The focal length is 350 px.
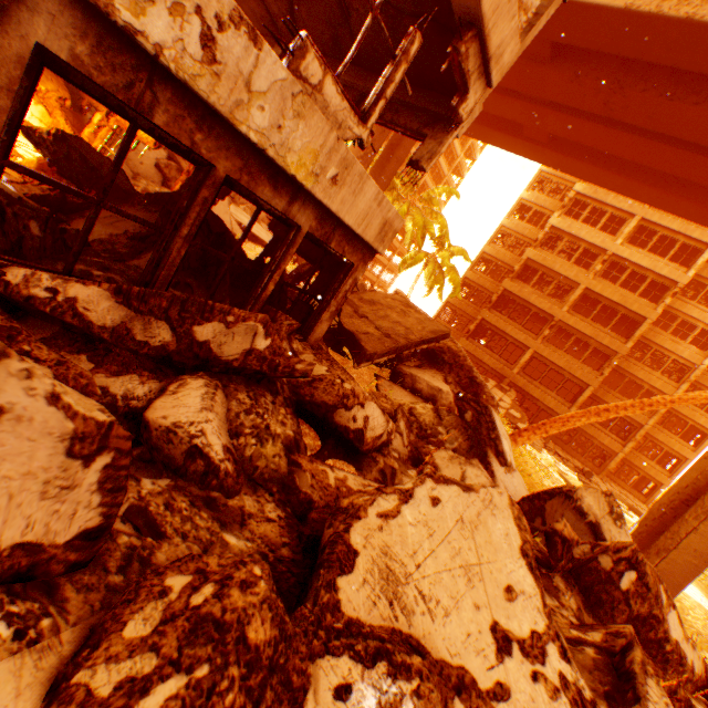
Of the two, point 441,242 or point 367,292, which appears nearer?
point 367,292

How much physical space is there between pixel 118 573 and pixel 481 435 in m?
5.67

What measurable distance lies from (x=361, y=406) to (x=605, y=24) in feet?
61.3

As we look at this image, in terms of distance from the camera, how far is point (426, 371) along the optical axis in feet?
34.3

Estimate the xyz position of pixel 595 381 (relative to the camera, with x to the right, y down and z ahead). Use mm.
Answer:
(17892, 2006, 26203)

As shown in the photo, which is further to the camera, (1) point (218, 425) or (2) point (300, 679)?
(1) point (218, 425)

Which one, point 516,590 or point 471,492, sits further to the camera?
point 471,492

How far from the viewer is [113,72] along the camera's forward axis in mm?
2475

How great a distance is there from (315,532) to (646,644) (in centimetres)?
349

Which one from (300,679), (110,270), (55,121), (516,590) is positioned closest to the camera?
(300,679)

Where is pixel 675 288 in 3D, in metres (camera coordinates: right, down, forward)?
(22.38, -4.58, 24.66)

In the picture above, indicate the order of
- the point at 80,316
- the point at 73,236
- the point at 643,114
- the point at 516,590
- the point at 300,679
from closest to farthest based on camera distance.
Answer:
the point at 300,679, the point at 516,590, the point at 80,316, the point at 73,236, the point at 643,114

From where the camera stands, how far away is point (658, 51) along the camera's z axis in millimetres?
13180

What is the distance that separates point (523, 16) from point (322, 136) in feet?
13.3

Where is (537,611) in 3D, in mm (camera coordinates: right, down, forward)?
(1303, 1831, 2520)

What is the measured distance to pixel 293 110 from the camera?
3430 mm

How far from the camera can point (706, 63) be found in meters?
12.6

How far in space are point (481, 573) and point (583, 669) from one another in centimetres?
87

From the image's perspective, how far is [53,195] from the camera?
546cm

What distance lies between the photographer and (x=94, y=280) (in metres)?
3.27

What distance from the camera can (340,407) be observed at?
4.11 metres

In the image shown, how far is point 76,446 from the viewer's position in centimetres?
179

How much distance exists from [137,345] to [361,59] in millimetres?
7080
